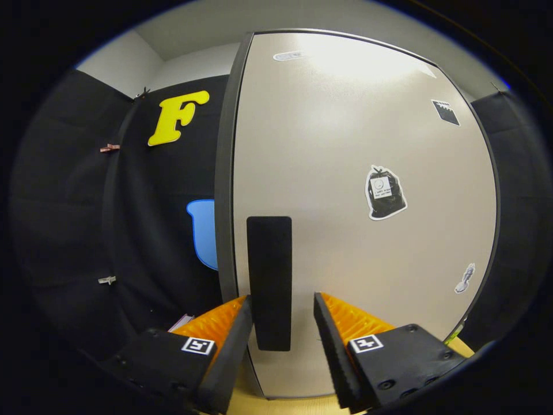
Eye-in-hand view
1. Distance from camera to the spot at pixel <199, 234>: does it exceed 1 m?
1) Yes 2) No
2
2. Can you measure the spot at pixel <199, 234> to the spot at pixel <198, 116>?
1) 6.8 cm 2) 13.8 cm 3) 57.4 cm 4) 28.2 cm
3
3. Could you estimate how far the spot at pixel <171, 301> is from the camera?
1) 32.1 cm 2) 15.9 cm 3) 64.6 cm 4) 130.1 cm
3
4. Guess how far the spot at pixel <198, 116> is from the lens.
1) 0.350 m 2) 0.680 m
2
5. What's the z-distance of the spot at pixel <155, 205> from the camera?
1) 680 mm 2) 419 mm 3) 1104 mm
1
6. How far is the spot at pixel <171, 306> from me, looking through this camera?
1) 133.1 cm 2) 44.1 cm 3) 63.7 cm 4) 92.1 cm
3
